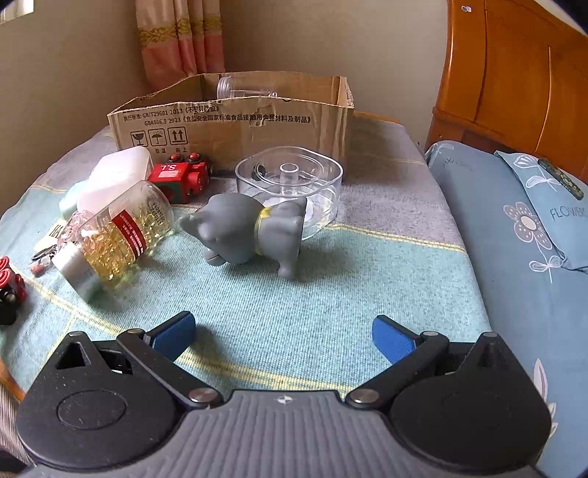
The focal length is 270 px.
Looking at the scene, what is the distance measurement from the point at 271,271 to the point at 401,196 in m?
0.158

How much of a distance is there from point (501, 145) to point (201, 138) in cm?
84.0

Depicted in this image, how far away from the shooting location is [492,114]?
54.6 centimetres

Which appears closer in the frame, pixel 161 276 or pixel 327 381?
pixel 327 381

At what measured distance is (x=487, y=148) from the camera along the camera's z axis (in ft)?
2.021

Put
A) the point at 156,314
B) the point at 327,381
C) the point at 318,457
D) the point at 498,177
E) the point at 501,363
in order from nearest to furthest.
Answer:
the point at 318,457
the point at 501,363
the point at 327,381
the point at 156,314
the point at 498,177

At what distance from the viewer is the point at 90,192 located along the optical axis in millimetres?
185

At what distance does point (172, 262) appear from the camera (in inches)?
7.28

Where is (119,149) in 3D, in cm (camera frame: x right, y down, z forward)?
(-18.4, -11.4, 25.1)

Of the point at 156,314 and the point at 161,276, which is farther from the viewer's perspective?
the point at 161,276

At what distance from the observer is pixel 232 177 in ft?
0.870

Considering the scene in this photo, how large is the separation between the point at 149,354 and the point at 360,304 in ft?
0.417

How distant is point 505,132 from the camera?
1.830 ft

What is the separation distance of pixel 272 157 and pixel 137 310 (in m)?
0.160

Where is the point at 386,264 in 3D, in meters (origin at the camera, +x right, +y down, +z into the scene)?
(0.073, 0.009, 0.188)

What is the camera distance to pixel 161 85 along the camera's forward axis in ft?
2.182

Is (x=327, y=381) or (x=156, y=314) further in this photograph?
(x=156, y=314)

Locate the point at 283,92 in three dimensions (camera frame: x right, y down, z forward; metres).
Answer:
(-0.003, -0.268, 0.406)

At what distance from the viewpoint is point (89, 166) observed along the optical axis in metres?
0.301

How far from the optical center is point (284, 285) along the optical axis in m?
0.174

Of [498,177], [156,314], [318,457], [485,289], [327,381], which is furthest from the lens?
[498,177]

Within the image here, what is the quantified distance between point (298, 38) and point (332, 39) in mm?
118

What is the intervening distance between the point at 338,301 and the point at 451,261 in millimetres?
105
